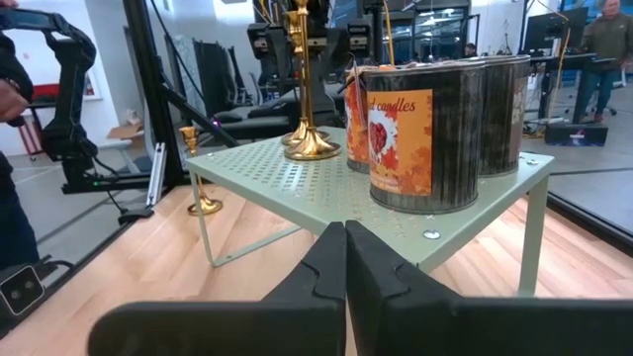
[INFO] depth gap point [569, 20] vs point [255, 311]: 118.1 inches
[INFO] depth of point [582, 132]: 126.5 inches
[INFO] depth at point [36, 318]: 14.5 inches
[INFO] point [255, 311] → point [582, 132] length: 165.3 inches
